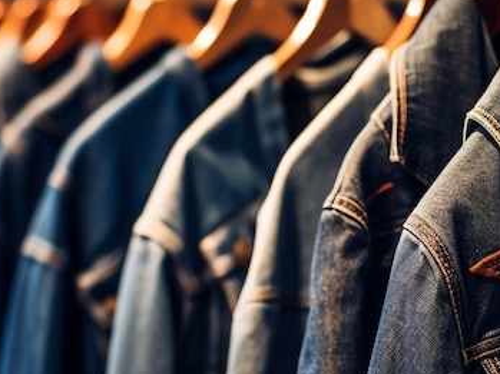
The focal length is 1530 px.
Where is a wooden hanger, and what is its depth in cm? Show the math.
Location: (66, 27)
Edge pixels: (23, 60), (99, 2)
Span in pixels = √((99 − 23)² + (60 − 2)²) = 96 px
True span ≈ 15.1 cm
Distance from the camera = focal length × true span ÷ span in pixels = 1530 × 15.1 ÷ 96 = 240.7 cm
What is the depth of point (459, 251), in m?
1.608
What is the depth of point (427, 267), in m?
1.597
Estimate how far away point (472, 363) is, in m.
1.630
